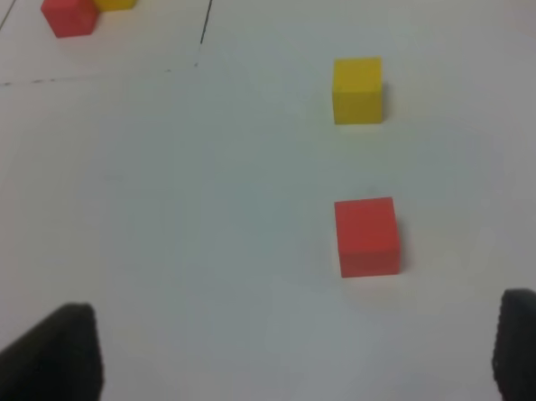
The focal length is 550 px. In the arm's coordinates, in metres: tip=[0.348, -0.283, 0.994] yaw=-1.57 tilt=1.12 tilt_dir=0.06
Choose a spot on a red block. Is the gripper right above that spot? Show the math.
Red block: pixel (367, 235)
Spot straight below the gripper: below the image
Gap right in the image ≈ 0.046 m
Gap up in the image ≈ 0.158 m
Image right, in the arm's axes = (cos(yaw), sin(yaw)) = (cos(-1.57), sin(-1.57)) = (0.001, -1.000)
Image up, in the arm's axes = (-sin(yaw), cos(yaw)) = (1.000, 0.001)
Move = gap right · image right + gap up · image up = 0.046 · (0.001, -1.000) + 0.158 · (1.000, 0.001) = (0.158, -0.046) m
Target = tip + move = (0.348, -0.283) + (0.158, -0.046) = (0.506, -0.329) m
Length of the move = √(0.158² + (-0.046)²) = 0.165 m
Lined up (within 0.02 m)? 0.165 ≥ 0.02, so no
